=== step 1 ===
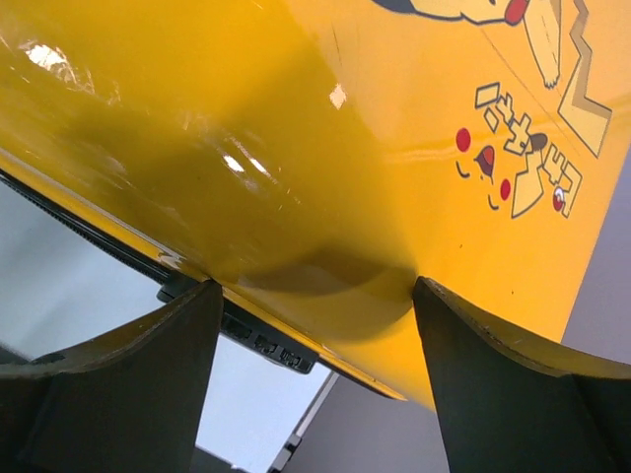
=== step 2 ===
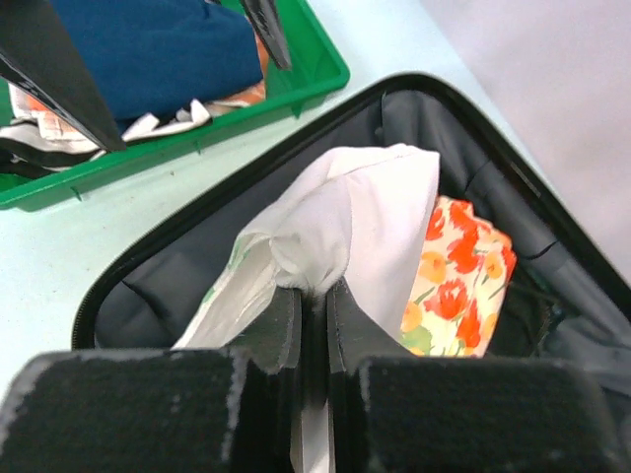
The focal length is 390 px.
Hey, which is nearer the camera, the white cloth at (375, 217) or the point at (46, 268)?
white cloth at (375, 217)
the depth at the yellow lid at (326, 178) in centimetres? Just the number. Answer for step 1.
13.0
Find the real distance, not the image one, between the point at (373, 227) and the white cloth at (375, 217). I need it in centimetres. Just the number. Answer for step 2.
0.6
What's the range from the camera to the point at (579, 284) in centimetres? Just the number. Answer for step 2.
40.6
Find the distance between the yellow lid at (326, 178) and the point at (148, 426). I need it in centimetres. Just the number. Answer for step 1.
8.6
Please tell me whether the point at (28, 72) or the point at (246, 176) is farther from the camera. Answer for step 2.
point at (246, 176)
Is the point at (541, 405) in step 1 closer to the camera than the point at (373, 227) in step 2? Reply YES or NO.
YES
